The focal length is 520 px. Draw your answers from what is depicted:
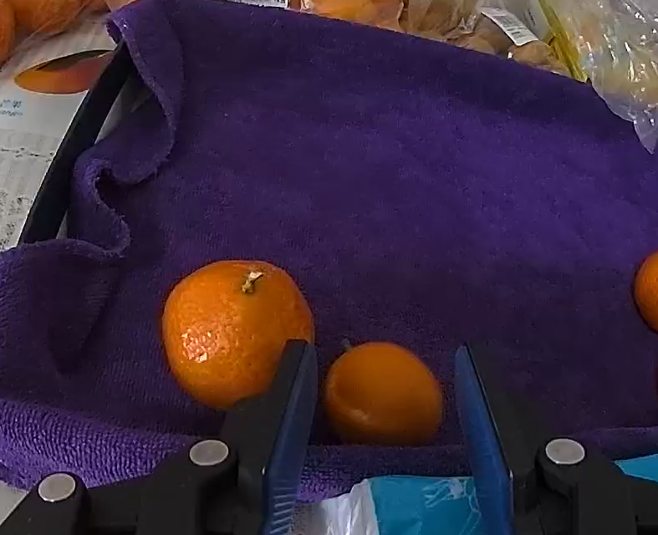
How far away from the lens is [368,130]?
236mm

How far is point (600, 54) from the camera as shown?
227mm

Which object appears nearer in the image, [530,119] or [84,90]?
[84,90]

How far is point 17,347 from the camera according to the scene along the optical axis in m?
0.114

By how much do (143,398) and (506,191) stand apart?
183 mm

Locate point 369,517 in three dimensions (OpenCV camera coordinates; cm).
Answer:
(0.7, 4.9, 9.2)

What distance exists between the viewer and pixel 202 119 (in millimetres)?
217

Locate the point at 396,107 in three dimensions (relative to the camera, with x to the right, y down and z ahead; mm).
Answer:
(34, -82, 252)

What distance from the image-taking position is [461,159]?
24.1cm

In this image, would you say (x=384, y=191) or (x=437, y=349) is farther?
(x=384, y=191)

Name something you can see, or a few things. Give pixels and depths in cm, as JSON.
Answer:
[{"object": "purple towel", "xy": [394, 162], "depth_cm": 22.7}, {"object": "bigger orange", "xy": [235, 331], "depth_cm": 12.5}, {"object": "small orange", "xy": [383, 394], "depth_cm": 12.9}]

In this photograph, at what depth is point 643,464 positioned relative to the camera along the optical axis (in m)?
0.104

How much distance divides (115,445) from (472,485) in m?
0.077

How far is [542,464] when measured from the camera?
72 mm

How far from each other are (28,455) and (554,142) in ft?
0.941

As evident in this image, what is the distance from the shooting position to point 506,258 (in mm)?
209

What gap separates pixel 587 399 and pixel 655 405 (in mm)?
37

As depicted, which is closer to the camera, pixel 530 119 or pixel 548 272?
pixel 548 272
